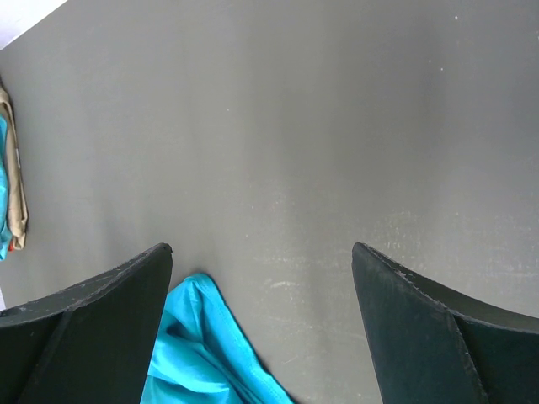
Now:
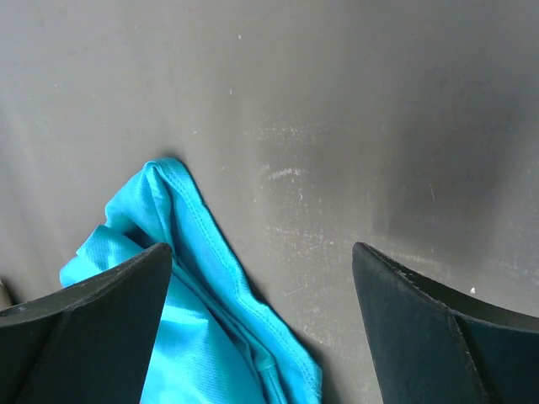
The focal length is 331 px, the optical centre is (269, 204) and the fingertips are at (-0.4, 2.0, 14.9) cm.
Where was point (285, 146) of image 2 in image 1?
[280, 268]
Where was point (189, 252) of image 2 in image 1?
[215, 340]
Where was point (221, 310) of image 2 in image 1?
[238, 382]
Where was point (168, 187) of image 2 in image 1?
[201, 293]
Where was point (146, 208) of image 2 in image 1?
[185, 308]
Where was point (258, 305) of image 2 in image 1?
[264, 374]
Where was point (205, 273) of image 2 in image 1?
[227, 354]
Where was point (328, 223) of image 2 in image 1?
[308, 315]
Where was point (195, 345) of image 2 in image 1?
out of view
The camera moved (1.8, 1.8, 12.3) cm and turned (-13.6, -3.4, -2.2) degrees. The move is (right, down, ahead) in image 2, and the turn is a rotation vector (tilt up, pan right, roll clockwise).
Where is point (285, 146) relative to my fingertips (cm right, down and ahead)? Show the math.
In image 1: (280, 268)
Lens distortion: small
With the camera's turn undone = (280, 268) rotated by (13.6, 3.4, 2.2) degrees = (299, 189)
Parallax in y = 189 - 146 = 43 px
Pixels from centre = 189 - 204 = -15 px
Depth = (focal length × move down - pixels from centre × move ahead) / parallax = (331 × 1.8 - (-15) × 12.3) / 43 = (595.8 - (-184.5)) / 43 = 780.3 / 43 = 18.1 cm
Right of the camera = (x - centre x) × depth / focal length = (285 - 269) × 18.1 / 331 = 0.9 cm
Down from the camera = (y - centre y) × depth / focal length = (146 - 204) × 18.1 / 331 = -3.2 cm
From the fingertips = (right, down, depth) - fingertips = (0.9, -3.2, 18.1) - (-0.4, 2.0, 14.9) = (1.3, -5.2, 3.2) cm
If I closed now, would that point be between the fingertips? no
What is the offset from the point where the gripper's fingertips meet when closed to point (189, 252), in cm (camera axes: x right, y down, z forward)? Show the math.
In image 1: (215, 340)
Lens distortion: small
With the camera's turn undone = (215, 340) rotated by (13.6, 3.4, 2.2) degrees = (234, 253)
Parallax in x = 234 - 189 = 45 px
Pixels from centre = 234 - 269 = -35 px
Depth = (focal length × move right - pixels from centre × move ahead) / parallax = (331 × 1.8 - (-35) × 12.3) / 45 = (595.8 - (-430.5)) / 45 = 1026.3 / 45 = 22.8 cm
Right of the camera = (x - centre x) × depth / focal length = (189 - 269) × 22.8 / 331 = -5.5 cm
Down from the camera = (y - centre y) × depth / focal length = (252 - 204) × 22.8 / 331 = 3.3 cm
From the fingertips = (right, down, depth) - fingertips = (-5.5, 3.3, 22.8) - (-0.4, 2.0, 14.9) = (-5.1, 1.3, 7.9) cm
If I closed now, would that point be between the fingertips? no
